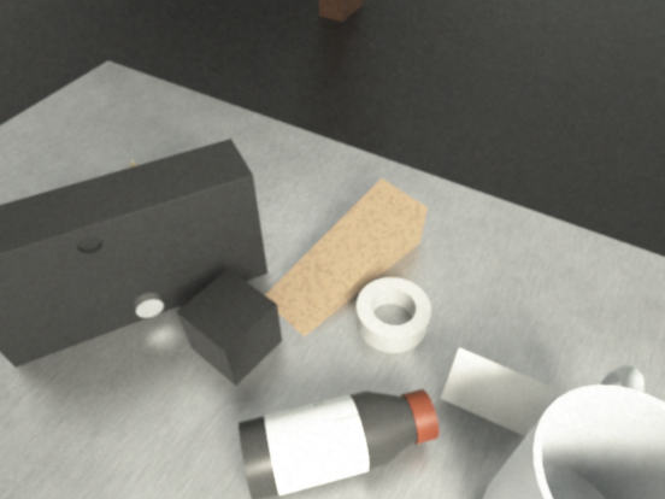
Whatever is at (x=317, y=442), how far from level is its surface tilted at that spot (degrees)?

20 deg.

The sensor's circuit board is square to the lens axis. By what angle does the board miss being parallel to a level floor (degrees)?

41 deg.

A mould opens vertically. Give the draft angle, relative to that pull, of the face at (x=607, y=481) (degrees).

0 deg.

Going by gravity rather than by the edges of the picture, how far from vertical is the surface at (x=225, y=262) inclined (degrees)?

0 deg.

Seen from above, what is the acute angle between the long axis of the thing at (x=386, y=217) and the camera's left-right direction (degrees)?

44 deg.

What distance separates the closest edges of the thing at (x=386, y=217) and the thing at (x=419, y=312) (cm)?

1 centimetre.

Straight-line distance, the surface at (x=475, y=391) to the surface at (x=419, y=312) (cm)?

7 centimetres.

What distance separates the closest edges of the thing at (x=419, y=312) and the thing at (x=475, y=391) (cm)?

3 centimetres.

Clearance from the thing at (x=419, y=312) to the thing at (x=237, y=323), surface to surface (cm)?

6 centimetres.

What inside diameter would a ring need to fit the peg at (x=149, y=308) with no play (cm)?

2 centimetres.

